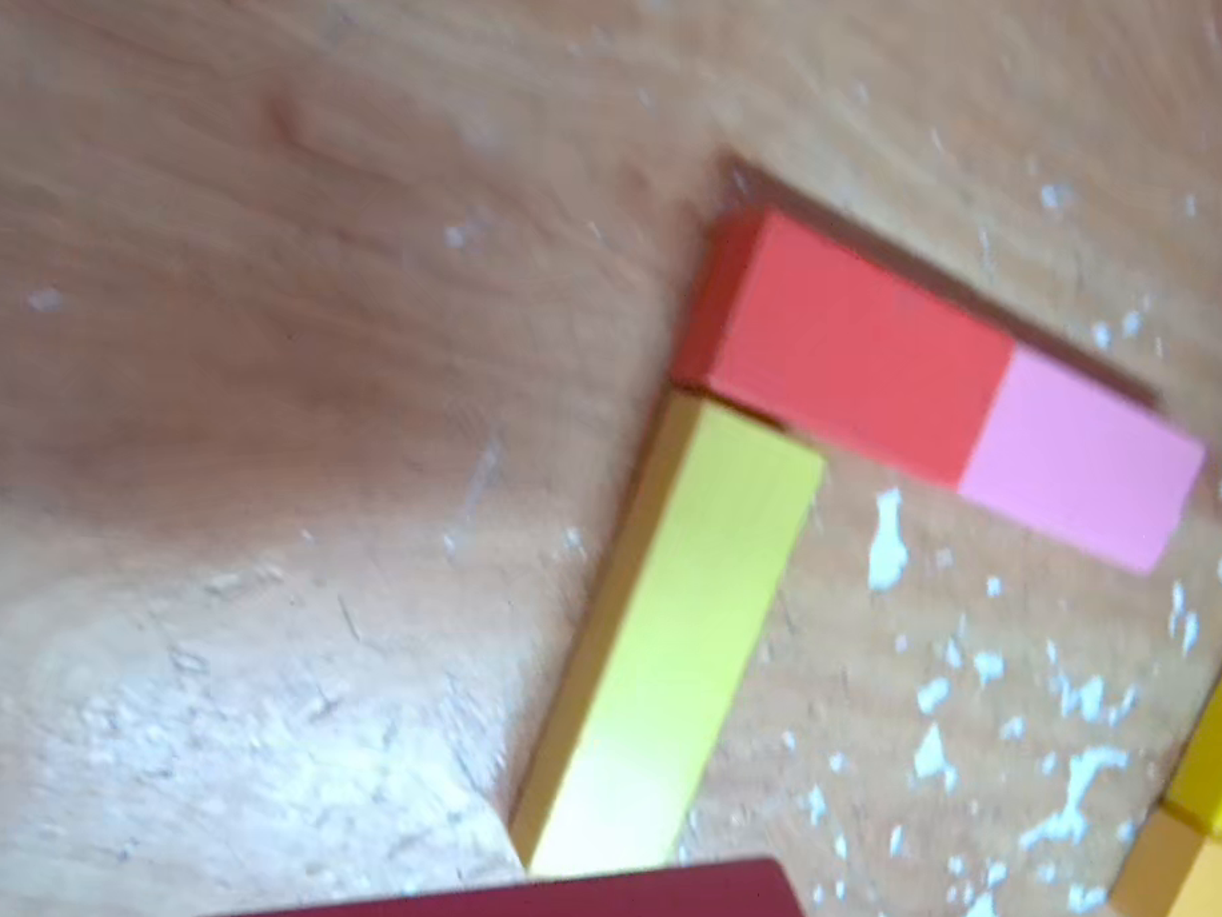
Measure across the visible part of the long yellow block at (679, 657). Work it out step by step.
True size ≈ 3.2 cm
Opposite edges: (584, 621), (740, 681)
Size in pixels = √((740 − 584)² + (681 − 621)²) = 167 px
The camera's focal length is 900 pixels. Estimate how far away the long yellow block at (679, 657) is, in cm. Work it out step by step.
Distance = focal length × true size ÷ size in pixels = 900 × 3.2 ÷ 167 = 17.2 cm
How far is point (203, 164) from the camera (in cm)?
13.6
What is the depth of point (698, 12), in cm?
15.3
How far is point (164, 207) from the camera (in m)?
0.136
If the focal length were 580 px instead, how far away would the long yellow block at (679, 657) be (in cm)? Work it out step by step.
Distance = focal length × true size ÷ size in pixels = 580 × 3.2 ÷ 167 = 11.1 cm
